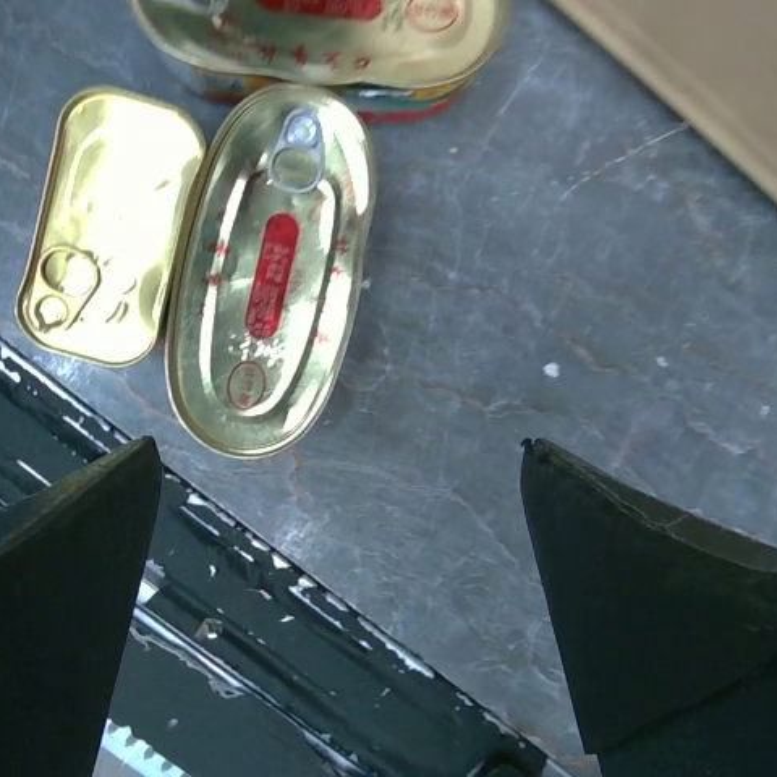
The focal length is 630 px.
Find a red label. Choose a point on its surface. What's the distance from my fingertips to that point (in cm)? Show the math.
Where the fingertips would meet: pixel (338, 462), depth ≈ 14.9 cm
Red label: pixel (266, 308), depth ≈ 25.3 cm
Ahead = object depth - fingertip depth = 25.3 - 14.9 = 10.4 cm
Right of the fingertips ≈ -3.0 cm
Down from the fingertips ≈ -5.0 cm
Straight-line distance = √(ahead² + right² + down²) = √(10.4² + (-3.0)² + (-5.0)²) = 11.9 cm
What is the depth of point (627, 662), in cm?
9.5
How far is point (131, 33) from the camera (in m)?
0.277
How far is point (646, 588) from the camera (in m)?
0.089
